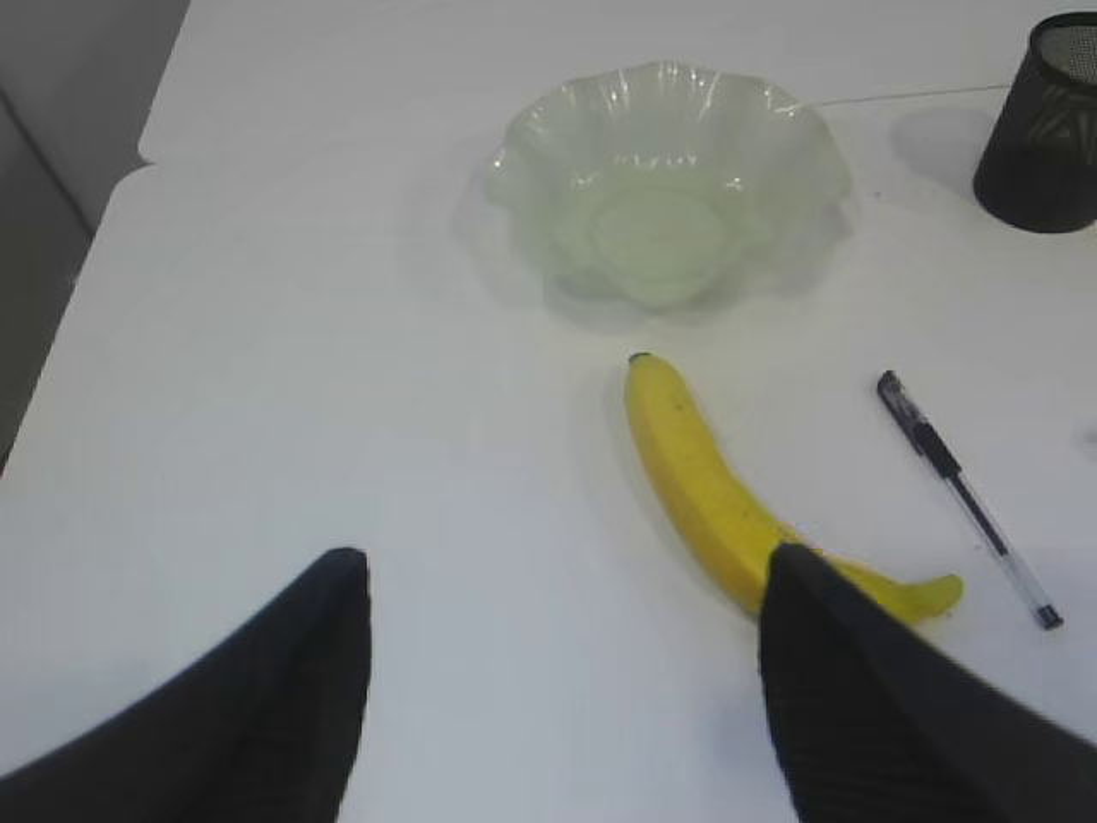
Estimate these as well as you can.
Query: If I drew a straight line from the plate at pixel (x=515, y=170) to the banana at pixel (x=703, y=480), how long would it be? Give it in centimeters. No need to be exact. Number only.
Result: 26
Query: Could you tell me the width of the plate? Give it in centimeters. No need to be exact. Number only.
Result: 21
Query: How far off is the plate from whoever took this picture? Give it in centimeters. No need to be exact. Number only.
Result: 55
